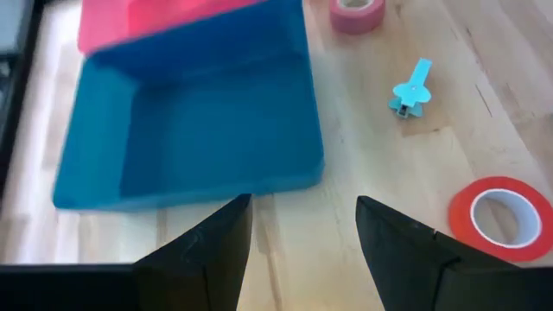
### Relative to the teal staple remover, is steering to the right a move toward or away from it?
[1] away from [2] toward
[2] toward

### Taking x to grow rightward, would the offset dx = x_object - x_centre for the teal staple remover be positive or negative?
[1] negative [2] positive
[2] positive

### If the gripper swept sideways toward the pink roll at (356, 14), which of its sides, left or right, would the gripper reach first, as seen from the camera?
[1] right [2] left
[2] left

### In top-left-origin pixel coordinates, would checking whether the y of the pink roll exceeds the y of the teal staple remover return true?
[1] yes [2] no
[2] no

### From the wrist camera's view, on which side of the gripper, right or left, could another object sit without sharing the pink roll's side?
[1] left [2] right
[1] left

